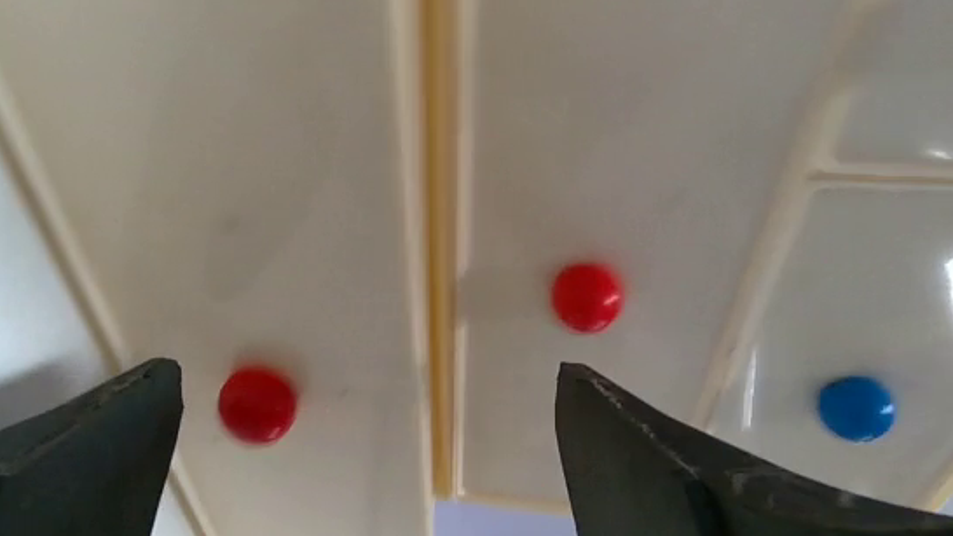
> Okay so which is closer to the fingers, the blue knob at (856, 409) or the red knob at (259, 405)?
Of the red knob at (259, 405) and the blue knob at (856, 409), the fingertips are closer to the red knob.
